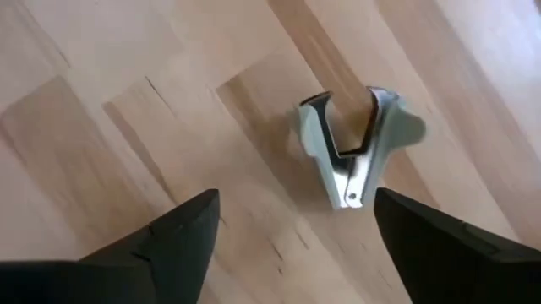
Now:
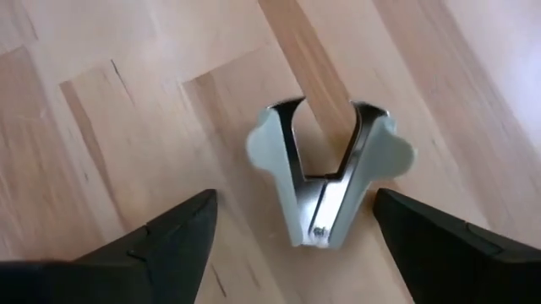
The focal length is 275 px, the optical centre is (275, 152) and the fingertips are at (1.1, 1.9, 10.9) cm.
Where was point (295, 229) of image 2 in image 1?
[334, 196]
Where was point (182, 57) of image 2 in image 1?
[209, 66]
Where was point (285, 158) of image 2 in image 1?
[324, 143]
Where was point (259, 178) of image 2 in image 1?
[294, 160]
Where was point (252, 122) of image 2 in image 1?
[282, 115]
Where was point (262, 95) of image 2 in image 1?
[289, 91]
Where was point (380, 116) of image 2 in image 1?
[395, 100]
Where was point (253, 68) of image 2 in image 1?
[276, 69]
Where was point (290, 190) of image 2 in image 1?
[329, 168]
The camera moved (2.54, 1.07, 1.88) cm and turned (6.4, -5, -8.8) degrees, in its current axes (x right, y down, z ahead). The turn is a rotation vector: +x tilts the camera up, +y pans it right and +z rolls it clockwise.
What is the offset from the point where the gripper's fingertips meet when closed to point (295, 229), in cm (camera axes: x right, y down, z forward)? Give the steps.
Match in image 1: (334, 196)
Lens distortion: small
Corrected for the turn = (334, 196) rotated by (-6.4, 5, 8.8) degrees = (351, 240)
Disparity in x = 351 − 295 = 56 px
Pixels from centre = 351 − 275 = 76 px
Depth = (focal length × move right − pixels from centre × move ahead) ÷ disparity = (275 × 2.54 − 76 × 1.88) ÷ 56 = (698.5 − 142.88) ÷ 56 = 555.62 ÷ 56 = 9.9 cm
Right of the camera = (x − centre x) × depth ÷ focal length = (295 − 275) × 9.9 ÷ 275 = 0.7 cm
Down from the camera = (y − centre y) × depth ÷ focal length = (229 − 152) × 9.9 ÷ 275 = 2.8 cm
From the fingertips = (right, down, depth) − fingertips = (0.7, 2.8, 9.9) − (1.1, 1.9, 10.9) = (-0.4, 0.9, -1.0) cm
Between the fingers? yes
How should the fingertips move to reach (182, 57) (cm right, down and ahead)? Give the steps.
Match in image 1: (209, 66)
Lens distortion: small
Corrected for the turn = (209, 66) rotated by (-6.4, 5, 8.8) degrees = (246, 93)
Disparity in x = 246 − 182 = 64 px
Pixels from centre = 246 − 275 = -29 px
Depth = (focal length × move right − pixels from centre × move ahead) ÷ disparity = (275 × 2.54 − (-29) × 1.88) ÷ 64 = (698.5 − (-54.52)) ÷ 64 = 753.02 ÷ 64 = 11.8 cm
Right of the camera = (x − centre x) × depth ÷ focal length = (182 − 275) × 11.8 ÷ 275 = -4.0 cm
Down from the camera = (y − centre y) × depth ÷ focal length = (57 − 152) × 11.8 ÷ 275 = -4.1 cm
From the fingertips = (right, down, depth) − fingertips = (-4.0, -4.1, 11.8) − (1.1, 1.9, 10.9) = (-5.1, -6.0, 0.9) cm
Between the fingers? no
